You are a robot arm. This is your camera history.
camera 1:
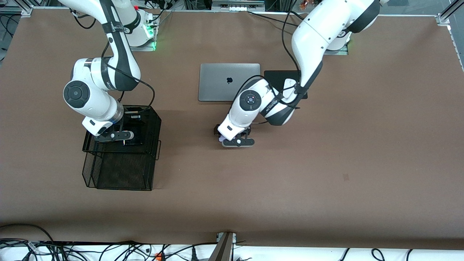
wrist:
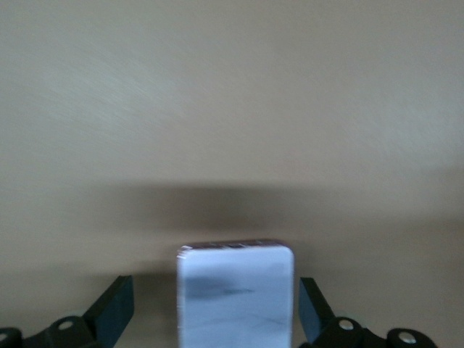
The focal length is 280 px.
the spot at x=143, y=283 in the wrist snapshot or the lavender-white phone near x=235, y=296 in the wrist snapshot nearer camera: the lavender-white phone near x=235, y=296 in the wrist snapshot
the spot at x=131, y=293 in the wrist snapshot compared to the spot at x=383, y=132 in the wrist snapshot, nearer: the spot at x=131, y=293 in the wrist snapshot
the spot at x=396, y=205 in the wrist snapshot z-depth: 21.4 centimeters
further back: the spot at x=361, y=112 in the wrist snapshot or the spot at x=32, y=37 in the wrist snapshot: the spot at x=361, y=112 in the wrist snapshot
